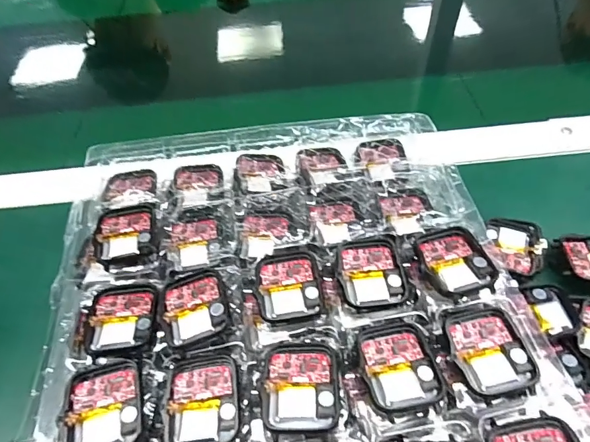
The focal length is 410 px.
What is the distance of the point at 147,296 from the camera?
0.244 m

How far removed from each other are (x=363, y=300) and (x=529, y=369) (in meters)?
0.088

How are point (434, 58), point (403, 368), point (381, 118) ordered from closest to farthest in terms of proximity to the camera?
point (403, 368) → point (381, 118) → point (434, 58)

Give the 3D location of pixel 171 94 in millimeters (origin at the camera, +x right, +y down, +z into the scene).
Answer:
(-338, -345, 1123)

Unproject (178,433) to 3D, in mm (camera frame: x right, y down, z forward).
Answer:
(-56, 103, 198)

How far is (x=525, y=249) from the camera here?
11.44 inches

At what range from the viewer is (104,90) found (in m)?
1.082

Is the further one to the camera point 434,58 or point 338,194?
point 434,58

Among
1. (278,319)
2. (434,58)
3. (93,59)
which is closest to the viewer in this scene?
(278,319)

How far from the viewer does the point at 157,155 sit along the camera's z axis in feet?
1.061

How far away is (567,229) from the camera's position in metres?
0.331

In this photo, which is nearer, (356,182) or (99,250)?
(99,250)

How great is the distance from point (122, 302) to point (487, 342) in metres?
0.205

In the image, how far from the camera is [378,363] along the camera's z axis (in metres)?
0.211

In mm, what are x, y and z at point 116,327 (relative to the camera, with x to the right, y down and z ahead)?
(-100, 60, 230)

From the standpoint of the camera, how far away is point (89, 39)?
1020 millimetres

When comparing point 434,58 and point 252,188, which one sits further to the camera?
point 434,58

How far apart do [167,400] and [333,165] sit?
199 millimetres

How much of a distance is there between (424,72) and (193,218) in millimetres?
665

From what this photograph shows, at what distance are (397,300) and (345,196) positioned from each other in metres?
0.087

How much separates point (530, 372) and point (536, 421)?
0.025 metres

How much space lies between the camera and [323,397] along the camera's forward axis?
197 millimetres

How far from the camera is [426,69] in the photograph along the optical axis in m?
0.787
